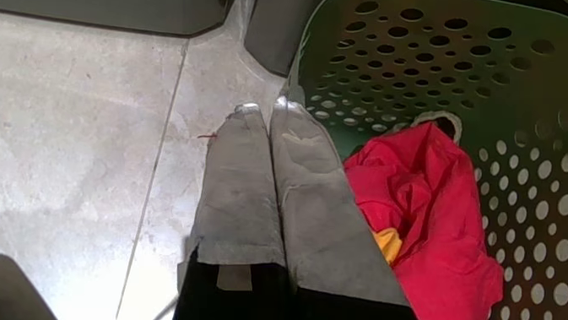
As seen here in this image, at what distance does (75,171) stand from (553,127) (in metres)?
0.517

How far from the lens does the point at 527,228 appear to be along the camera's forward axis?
1.750 feet

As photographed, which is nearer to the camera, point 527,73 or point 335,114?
point 527,73

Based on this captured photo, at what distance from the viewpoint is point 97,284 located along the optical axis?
623 millimetres

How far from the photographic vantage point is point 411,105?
62.0 centimetres

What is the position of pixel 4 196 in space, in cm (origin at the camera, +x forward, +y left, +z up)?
(62.4, 33.8, -4.4)

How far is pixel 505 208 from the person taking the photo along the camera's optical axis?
1.869 ft

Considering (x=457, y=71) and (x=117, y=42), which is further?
(x=117, y=42)

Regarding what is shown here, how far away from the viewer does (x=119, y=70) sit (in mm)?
688

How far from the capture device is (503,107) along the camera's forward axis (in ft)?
1.869

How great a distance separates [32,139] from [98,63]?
129 millimetres

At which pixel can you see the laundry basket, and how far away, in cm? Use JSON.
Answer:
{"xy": [525, 88], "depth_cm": 53.8}

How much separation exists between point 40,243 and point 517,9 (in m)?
0.548

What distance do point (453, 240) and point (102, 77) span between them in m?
0.459

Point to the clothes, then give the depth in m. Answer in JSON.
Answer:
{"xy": [430, 233], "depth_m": 0.513}

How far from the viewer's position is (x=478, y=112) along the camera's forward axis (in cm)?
59.5

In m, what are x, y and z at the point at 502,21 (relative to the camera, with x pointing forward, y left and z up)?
(0.466, -0.177, 0.114)

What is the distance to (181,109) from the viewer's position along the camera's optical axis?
2.270ft
